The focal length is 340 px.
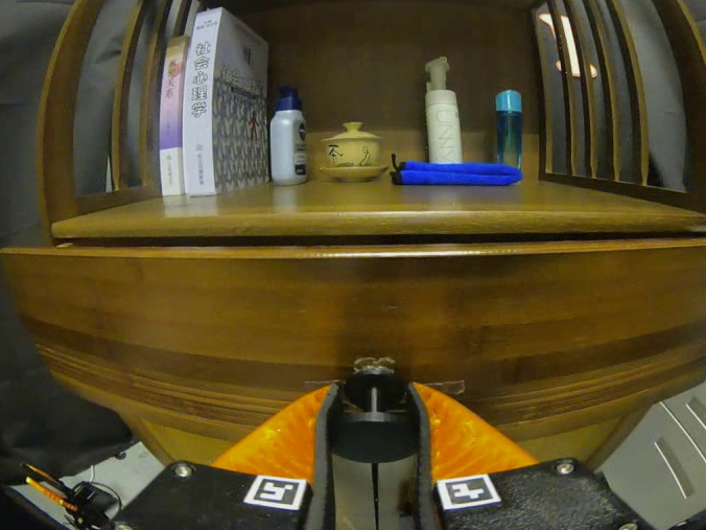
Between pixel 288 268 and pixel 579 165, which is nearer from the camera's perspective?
pixel 288 268

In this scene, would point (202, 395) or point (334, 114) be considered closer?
point (202, 395)

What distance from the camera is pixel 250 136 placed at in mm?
394

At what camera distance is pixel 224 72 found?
298mm

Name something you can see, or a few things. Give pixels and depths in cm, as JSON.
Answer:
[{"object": "slim blue bottle", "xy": [509, 128], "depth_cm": 37.6}, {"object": "tall pump bottle", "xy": [442, 117], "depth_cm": 39.1}, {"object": "saucer", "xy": [353, 175], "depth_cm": 39.5}, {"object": "countertop", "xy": [379, 222], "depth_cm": 19.0}, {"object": "blue cap", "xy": [290, 101], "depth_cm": 36.1}, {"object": "folded blue cloth", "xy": [457, 174], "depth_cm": 34.0}]

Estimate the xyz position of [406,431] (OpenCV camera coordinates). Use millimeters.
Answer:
(20, 76, 120)

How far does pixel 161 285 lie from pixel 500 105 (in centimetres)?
43.3

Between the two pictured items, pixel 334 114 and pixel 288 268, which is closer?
pixel 288 268

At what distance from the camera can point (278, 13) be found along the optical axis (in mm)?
409

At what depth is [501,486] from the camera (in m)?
0.06

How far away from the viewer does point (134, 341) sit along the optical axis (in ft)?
0.58

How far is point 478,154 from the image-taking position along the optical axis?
18.91 inches

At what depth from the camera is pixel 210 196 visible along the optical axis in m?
0.32

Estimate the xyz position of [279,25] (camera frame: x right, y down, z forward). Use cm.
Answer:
(-12.9, -44.6, 41.8)

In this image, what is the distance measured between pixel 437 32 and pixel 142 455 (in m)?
1.33

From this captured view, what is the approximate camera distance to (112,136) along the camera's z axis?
270mm

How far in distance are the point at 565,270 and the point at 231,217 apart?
0.19m

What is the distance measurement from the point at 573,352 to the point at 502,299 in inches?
2.54
